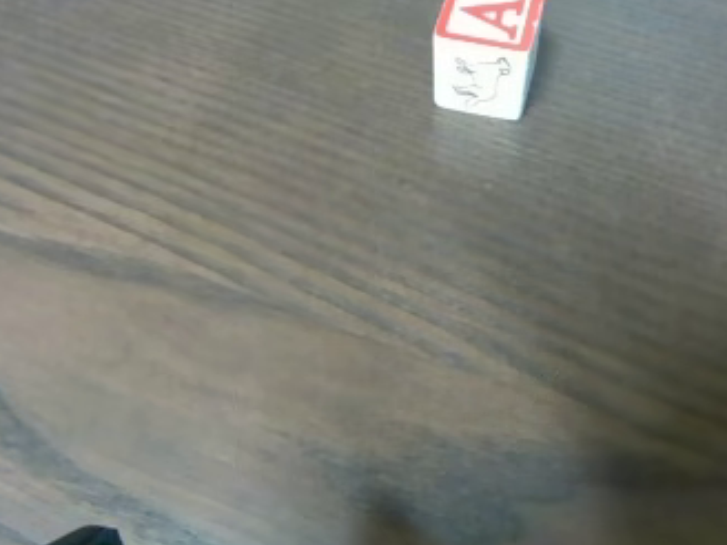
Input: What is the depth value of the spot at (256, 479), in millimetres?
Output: 190 mm
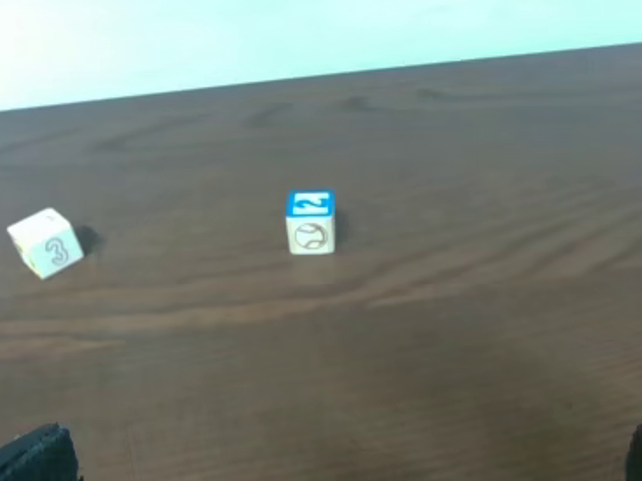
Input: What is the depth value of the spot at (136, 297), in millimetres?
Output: 349 mm
